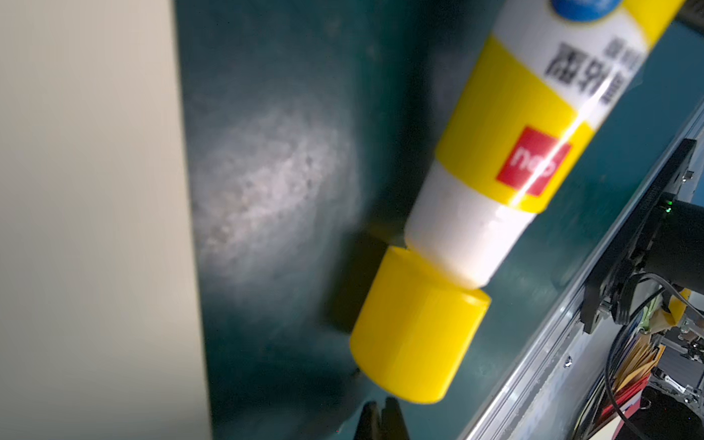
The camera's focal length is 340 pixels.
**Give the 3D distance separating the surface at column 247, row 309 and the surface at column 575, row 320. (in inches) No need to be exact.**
10in.

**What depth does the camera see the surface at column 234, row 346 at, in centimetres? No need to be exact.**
7cm.

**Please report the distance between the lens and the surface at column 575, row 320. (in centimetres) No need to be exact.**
24cm.

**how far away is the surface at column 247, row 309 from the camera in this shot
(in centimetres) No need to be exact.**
6cm.

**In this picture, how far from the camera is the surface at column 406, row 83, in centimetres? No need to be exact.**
7cm.

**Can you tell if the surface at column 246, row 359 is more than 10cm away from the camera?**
No.

